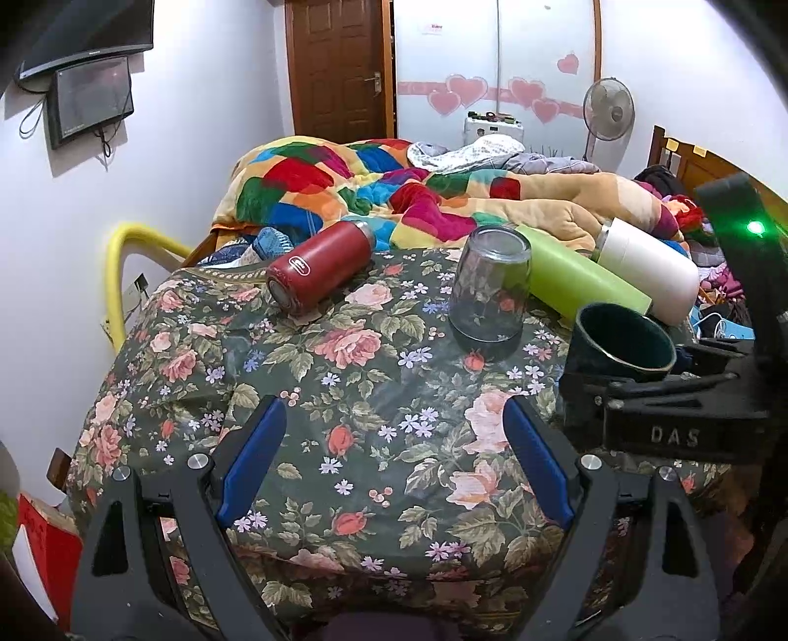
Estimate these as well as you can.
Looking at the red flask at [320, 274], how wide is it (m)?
0.058 meters
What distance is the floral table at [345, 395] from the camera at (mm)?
229 millimeters
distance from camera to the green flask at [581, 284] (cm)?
23.3 centimeters
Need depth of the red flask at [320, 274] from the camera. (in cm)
28.1 centimeters
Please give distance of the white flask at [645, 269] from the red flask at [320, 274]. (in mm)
339 millimeters
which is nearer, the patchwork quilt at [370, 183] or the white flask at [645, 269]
The white flask
